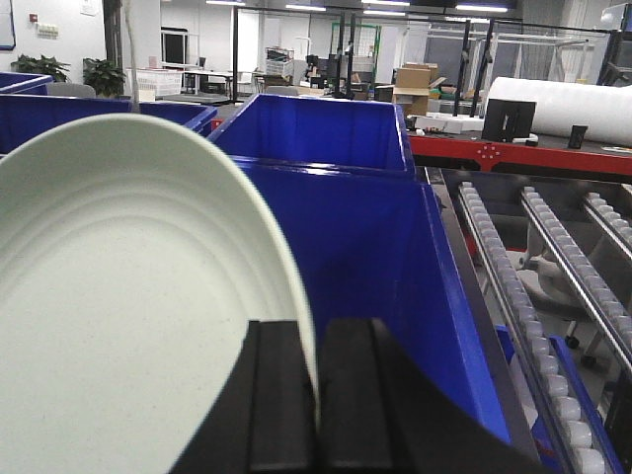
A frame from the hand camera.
Which of the green plate at (129, 297) or the blue bin at (375, 238) is the shorter distance from the camera?
=> green plate
Which one's nearer, the point at (108, 434) or the point at (316, 146)?
=> point at (108, 434)
Estimate the camera's range to the point at (47, 285). In centimetres, please. Number only.
=> 19.6
Can you tell how far the point at (204, 248) is from the camera in centimetres? Number only.
=> 17.7
Which is the more faraway one, the point at (255, 457) or the point at (146, 231)?
=> point at (146, 231)
